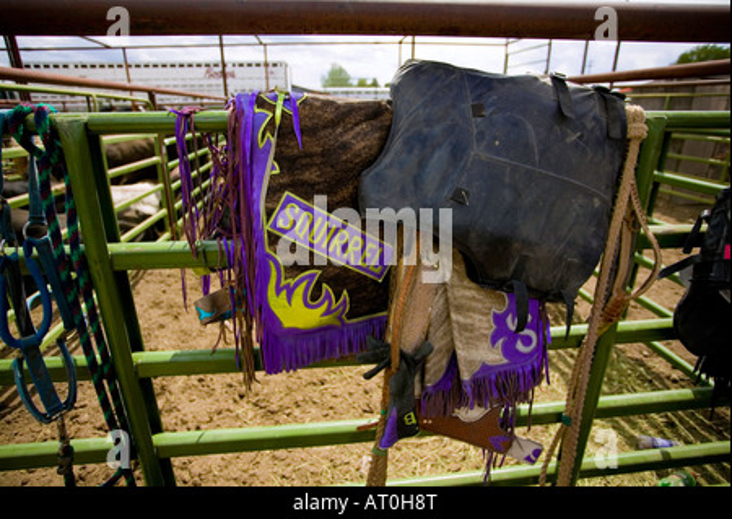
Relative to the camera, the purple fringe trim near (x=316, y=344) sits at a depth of 103.0 centimeters.
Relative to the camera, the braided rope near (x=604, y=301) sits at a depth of 107.6 centimeters.
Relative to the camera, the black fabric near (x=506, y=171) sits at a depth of 91.5 centimeters.
